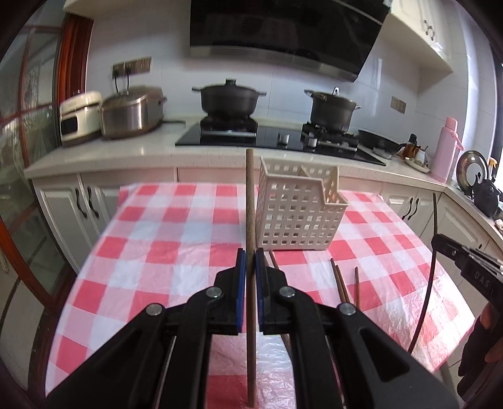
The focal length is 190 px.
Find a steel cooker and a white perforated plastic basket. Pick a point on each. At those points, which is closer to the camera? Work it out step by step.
Steel cooker: pixel (132, 112), depth ≈ 57.5 cm
White perforated plastic basket: pixel (298, 214), depth ≈ 30.0 cm
Compare the depths: 30.0 < 57.5
Closer: white perforated plastic basket
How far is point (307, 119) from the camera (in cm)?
103.0
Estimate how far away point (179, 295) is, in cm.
24.6
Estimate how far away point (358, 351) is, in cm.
3.9
